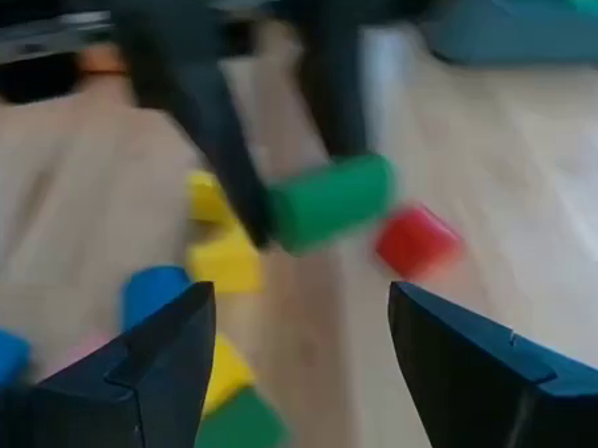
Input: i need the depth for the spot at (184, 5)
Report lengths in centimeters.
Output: 11.5
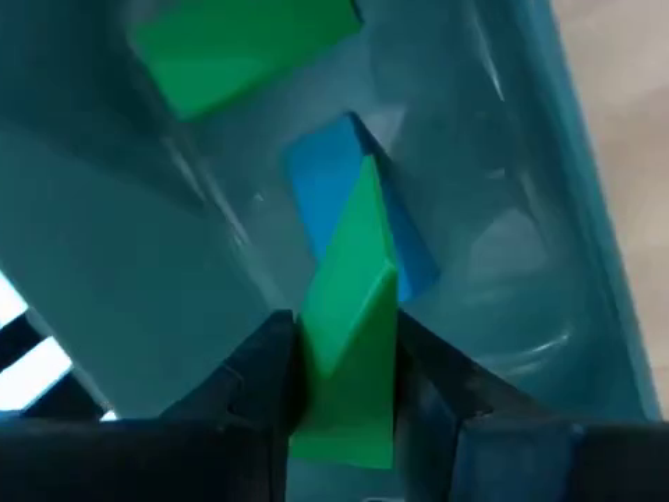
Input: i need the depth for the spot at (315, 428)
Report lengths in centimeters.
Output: 8.4
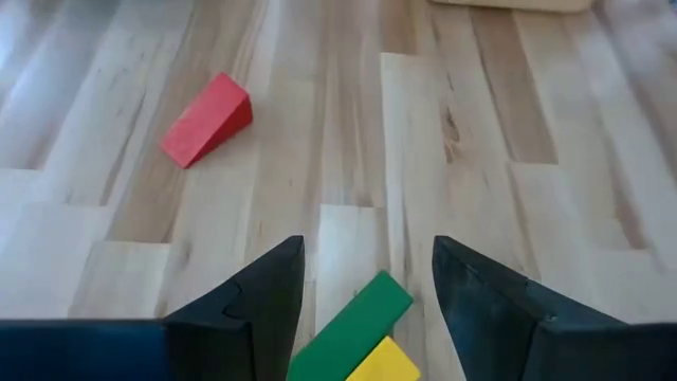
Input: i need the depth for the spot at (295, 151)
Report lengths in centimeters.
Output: 23.9
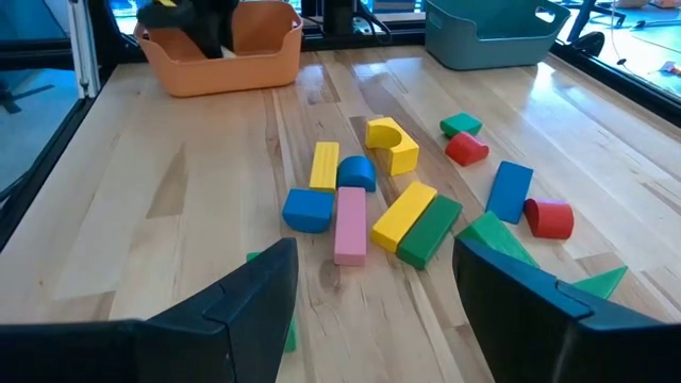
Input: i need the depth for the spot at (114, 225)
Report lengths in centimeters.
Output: 29.2
